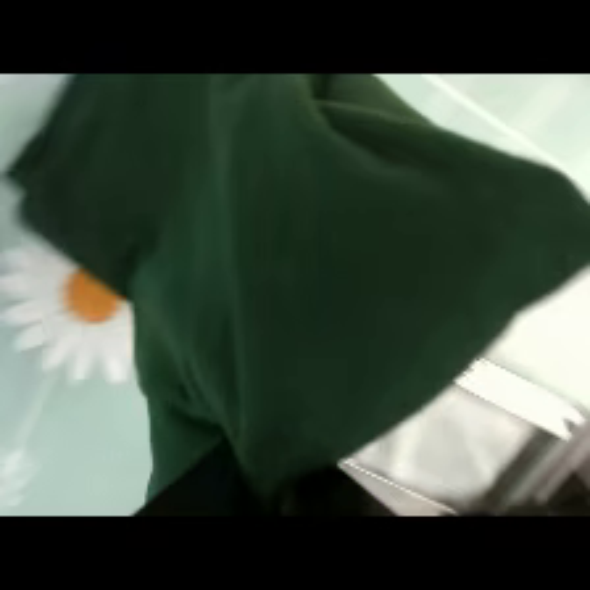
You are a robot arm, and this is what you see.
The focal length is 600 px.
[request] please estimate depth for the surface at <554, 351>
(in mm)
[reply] 428
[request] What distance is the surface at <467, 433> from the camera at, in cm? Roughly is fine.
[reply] 45
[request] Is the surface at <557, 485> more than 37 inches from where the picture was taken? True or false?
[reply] False.
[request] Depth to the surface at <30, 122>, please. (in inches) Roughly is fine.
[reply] 15
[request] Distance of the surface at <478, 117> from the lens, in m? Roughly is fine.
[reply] 0.38
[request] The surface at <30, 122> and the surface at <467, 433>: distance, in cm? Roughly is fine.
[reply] 37
